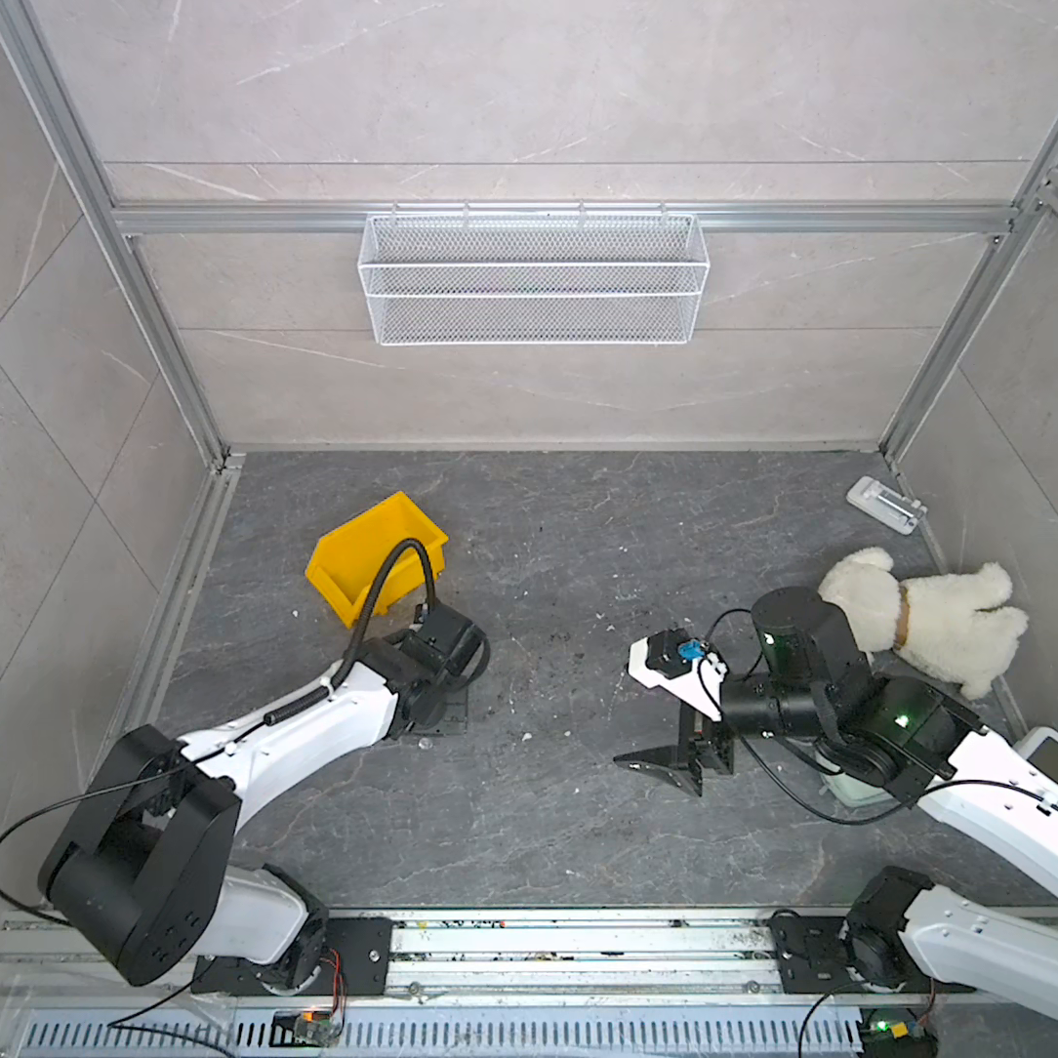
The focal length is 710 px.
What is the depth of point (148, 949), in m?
0.424
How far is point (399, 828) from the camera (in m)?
0.838
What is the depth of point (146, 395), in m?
1.072
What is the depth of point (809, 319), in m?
1.082
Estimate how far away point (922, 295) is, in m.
1.045
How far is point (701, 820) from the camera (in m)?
0.844
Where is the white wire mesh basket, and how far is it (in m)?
(467, 286), 1.029 m
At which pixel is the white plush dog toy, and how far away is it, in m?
(950, 627), 0.913 m
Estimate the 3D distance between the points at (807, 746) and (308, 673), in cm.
65.4
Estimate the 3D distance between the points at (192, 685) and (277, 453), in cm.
43.6
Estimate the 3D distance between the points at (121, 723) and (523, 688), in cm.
55.3
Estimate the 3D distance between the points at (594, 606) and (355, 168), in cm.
66.6
